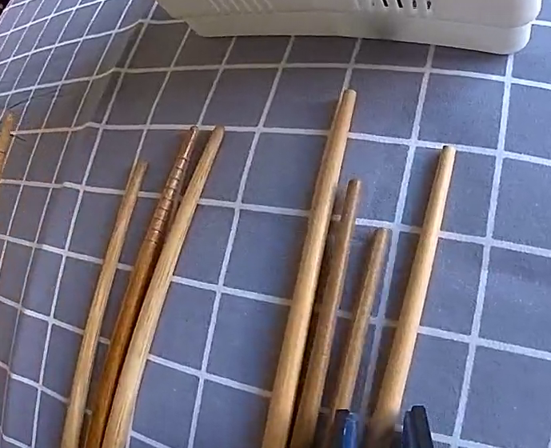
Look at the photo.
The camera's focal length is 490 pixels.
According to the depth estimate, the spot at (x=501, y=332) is 0.116 metres from the camera.
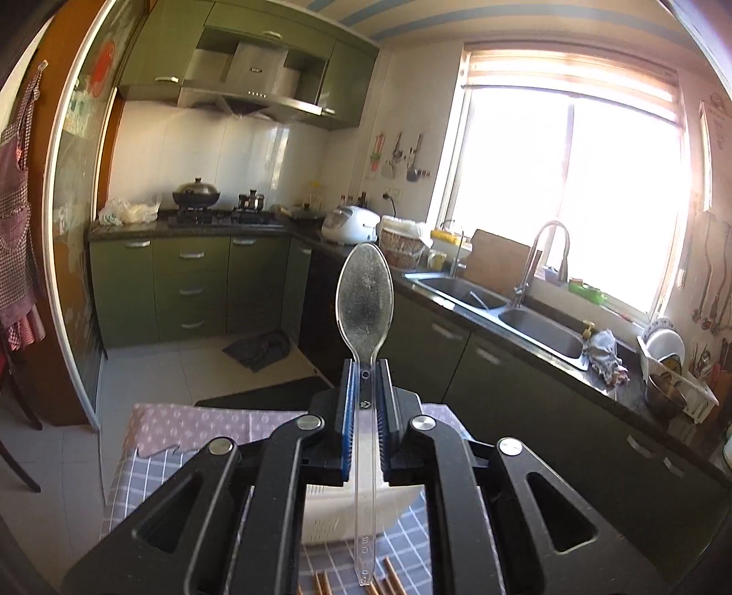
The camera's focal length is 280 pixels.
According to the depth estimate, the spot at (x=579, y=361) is 0.689 metres from the camera.
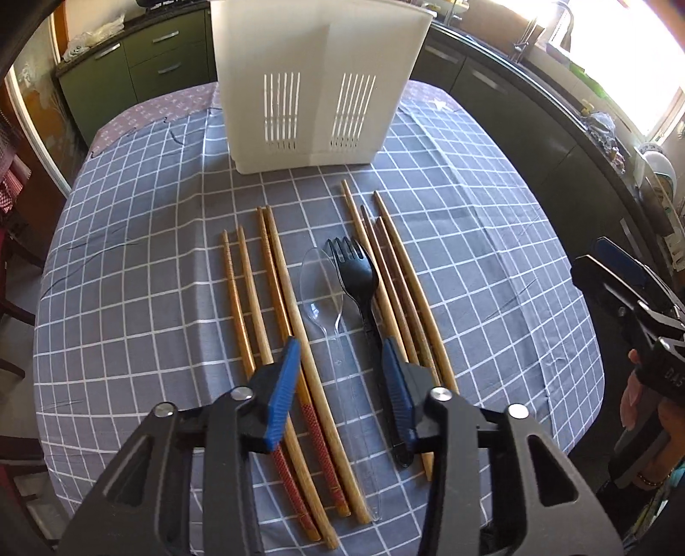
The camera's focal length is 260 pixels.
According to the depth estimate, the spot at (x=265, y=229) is 0.186 metres from the camera.
